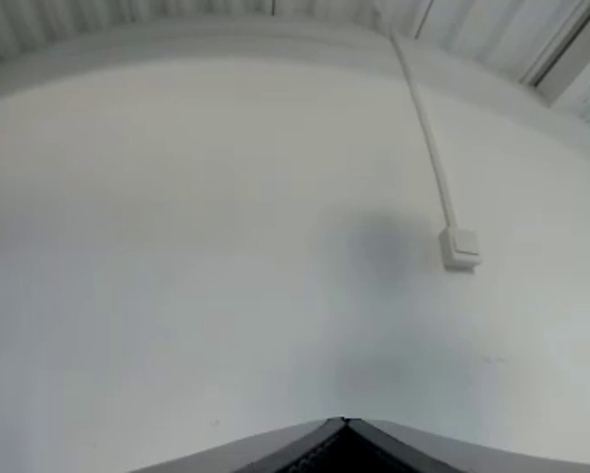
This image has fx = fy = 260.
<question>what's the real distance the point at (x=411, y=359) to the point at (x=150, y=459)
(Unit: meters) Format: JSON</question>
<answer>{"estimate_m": 0.511}</answer>
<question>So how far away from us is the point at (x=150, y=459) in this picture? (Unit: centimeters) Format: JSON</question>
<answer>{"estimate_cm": 33.9}</answer>
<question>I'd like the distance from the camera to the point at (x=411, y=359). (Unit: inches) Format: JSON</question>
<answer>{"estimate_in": 17.0}</answer>
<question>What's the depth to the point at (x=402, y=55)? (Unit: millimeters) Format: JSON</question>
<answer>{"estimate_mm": 999}</answer>
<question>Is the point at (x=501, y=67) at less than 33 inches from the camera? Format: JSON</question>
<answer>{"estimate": false}</answer>
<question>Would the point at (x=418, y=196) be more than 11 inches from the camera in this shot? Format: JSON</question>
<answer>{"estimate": true}</answer>
